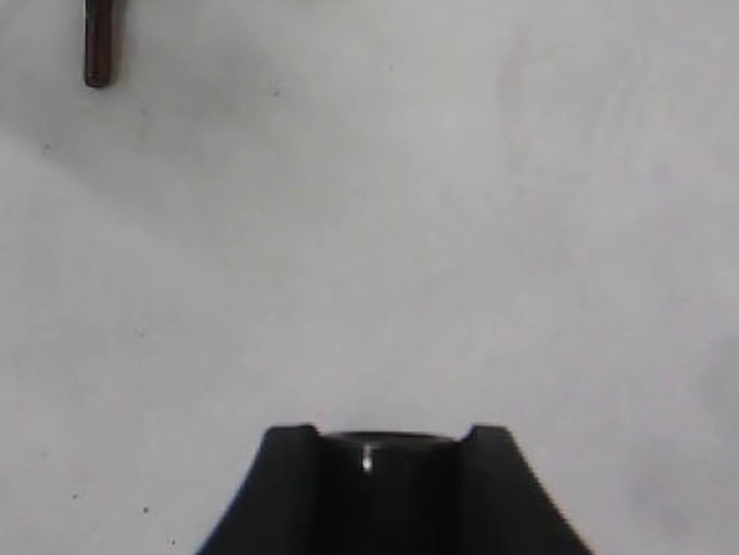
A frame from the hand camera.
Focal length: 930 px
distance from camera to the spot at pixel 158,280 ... 317 mm.
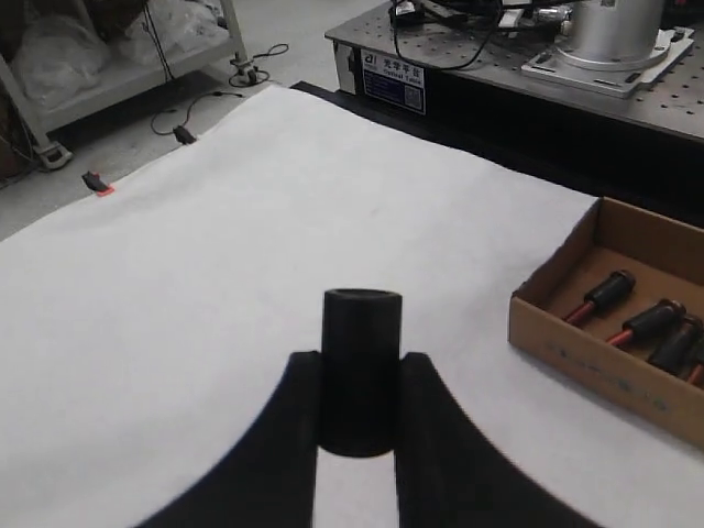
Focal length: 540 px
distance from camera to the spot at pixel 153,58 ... 2201 mm.
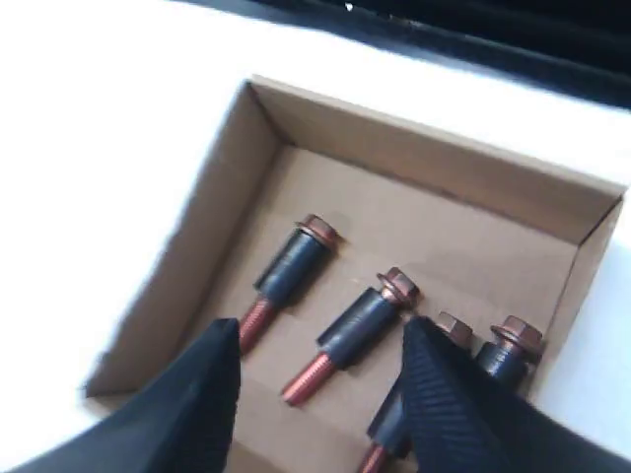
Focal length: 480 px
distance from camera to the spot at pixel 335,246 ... 267 mm.
